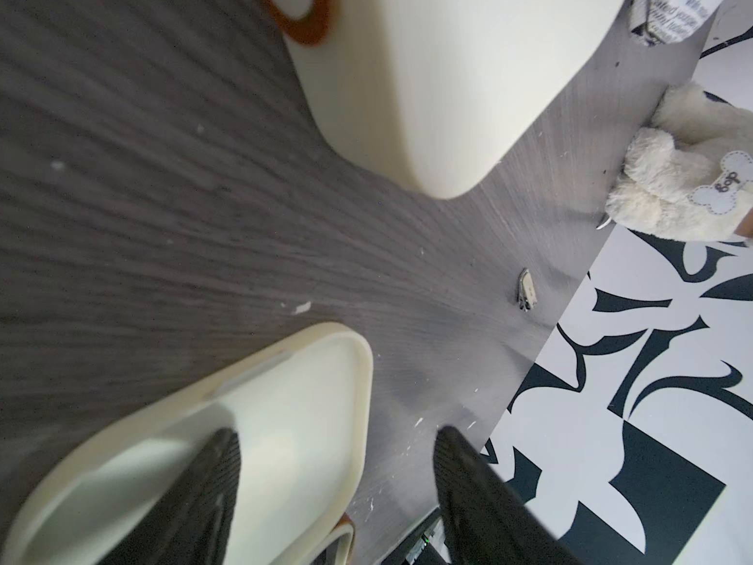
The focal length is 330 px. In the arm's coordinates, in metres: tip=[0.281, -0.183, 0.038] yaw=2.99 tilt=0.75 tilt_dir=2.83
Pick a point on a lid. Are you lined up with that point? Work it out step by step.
Lid: at (290, 398)
Going straight down, the gripper lands at: (292, 405)
Offset right in the picture ≈ 0.000 m
Offset up in the picture ≈ 0.004 m
Picture right, in the arm's axes = (cos(yaw), sin(yaw)) = (cos(2.99), sin(2.99)) = (-0.989, 0.151)
Picture up, in the arm's axes = (-sin(yaw), cos(yaw)) = (-0.151, -0.989)
Move = offset right × picture right + offset up × picture up = 0.000 × (-0.989, 0.151) + 0.004 × (-0.151, -0.989) = (-0.001, -0.004) m
New position = tip + move = (0.281, -0.183) + (-0.001, -0.004) = (0.280, -0.187) m
Length of the move = √((-0.001)² + (-0.004)²) = 0.004 m
Lined up (within 0.02 m)? 0.004 < 0.02, so yes
